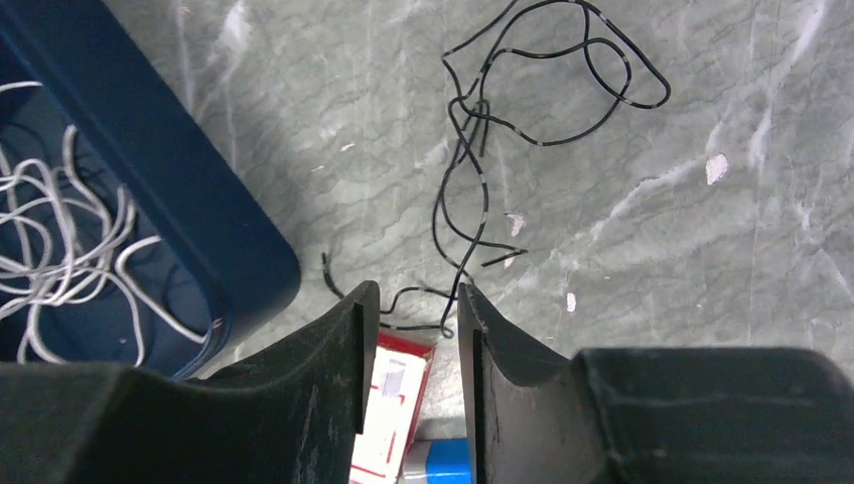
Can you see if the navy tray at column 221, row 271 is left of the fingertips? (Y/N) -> Y
